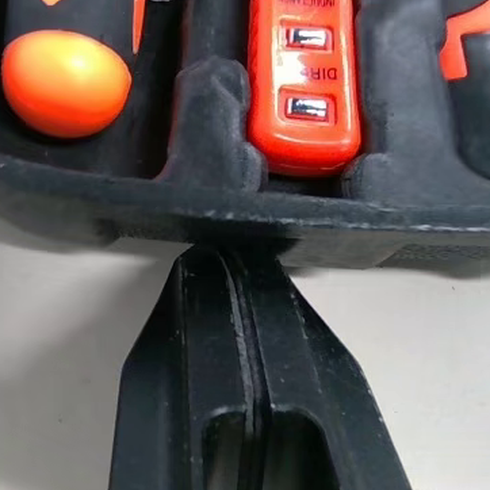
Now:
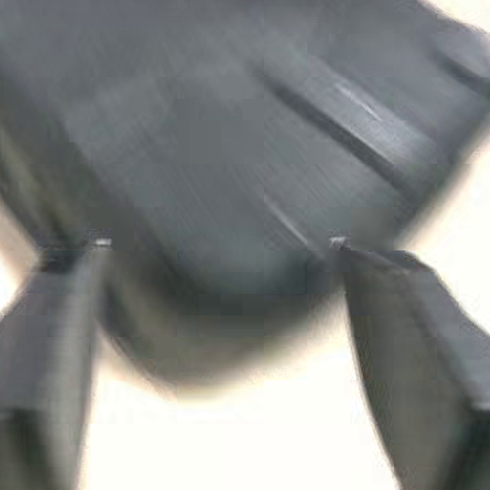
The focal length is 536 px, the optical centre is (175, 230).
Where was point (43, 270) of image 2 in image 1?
on the gripper
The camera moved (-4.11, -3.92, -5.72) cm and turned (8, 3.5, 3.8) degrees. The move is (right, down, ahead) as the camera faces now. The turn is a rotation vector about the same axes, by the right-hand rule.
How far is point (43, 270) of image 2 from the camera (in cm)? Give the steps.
Match in image 1: it moves with the camera, so can't triangulate
Depth ≈ 9.0 cm
